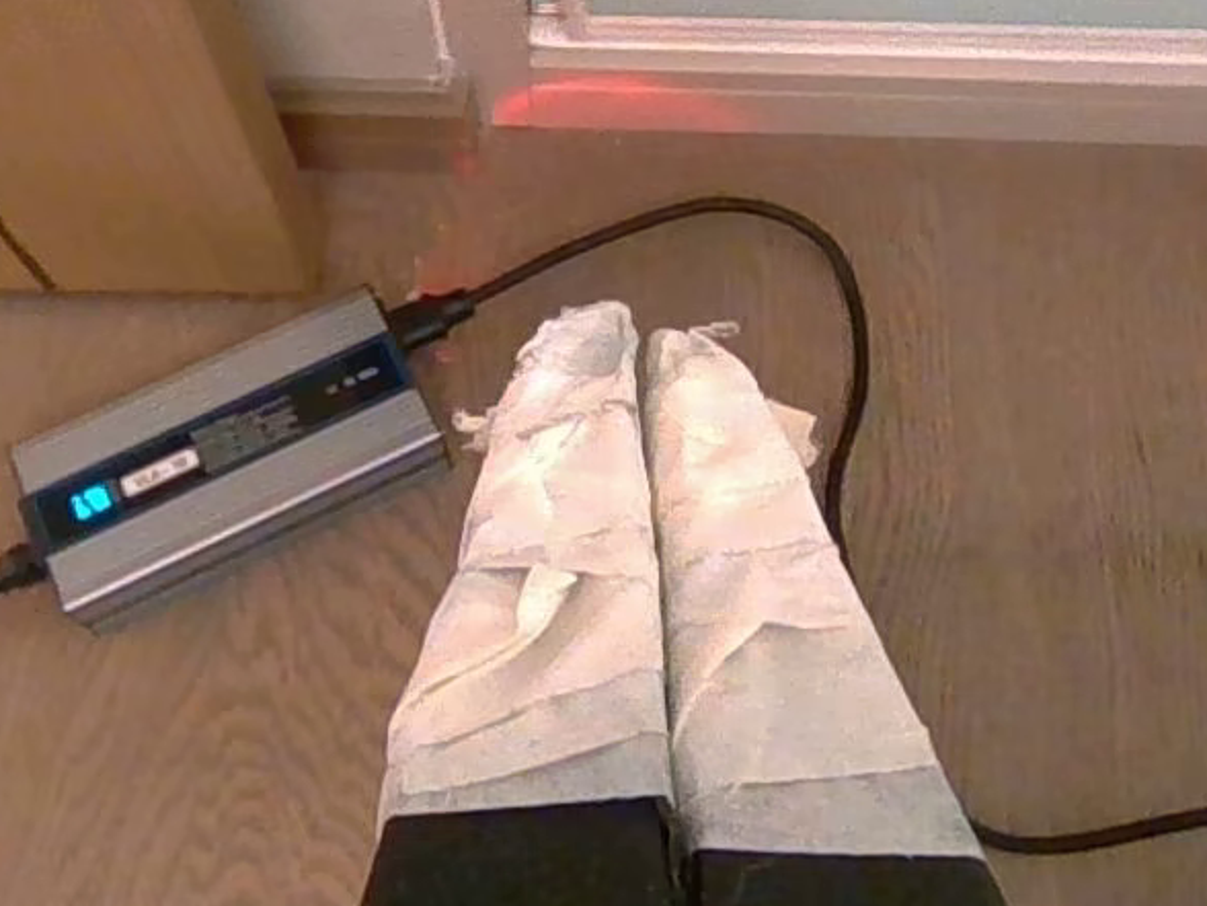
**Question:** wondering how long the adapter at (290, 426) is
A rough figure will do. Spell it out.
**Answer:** twenty-three centimetres

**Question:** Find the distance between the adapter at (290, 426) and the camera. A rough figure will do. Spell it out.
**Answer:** seventy-five centimetres

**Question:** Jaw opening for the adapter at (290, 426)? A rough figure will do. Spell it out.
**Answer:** eleven centimetres

